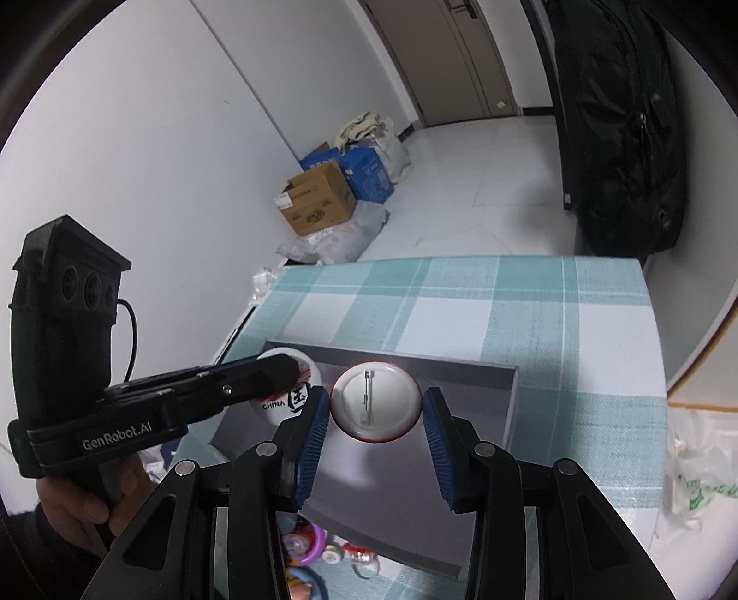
(1) In terms of distance to the camera, which is greater: pixel (277, 120) or pixel (451, 180)?
Solution: Pixel (451, 180).
(2) depth of pixel (449, 341)
Solution: Roughly 0.22m.
(3) Looking at this photo, what's the depth of pixel (356, 116)?
Solution: Roughly 1.47m.
(4) What is the depth value of pixel (419, 180)?
Solution: Roughly 1.36m.
(5) Camera-to-pixel (315, 117) range?
Solution: Roughly 1.21m.
(6) Range to pixel (344, 156)?
Solution: Roughly 1.12m.
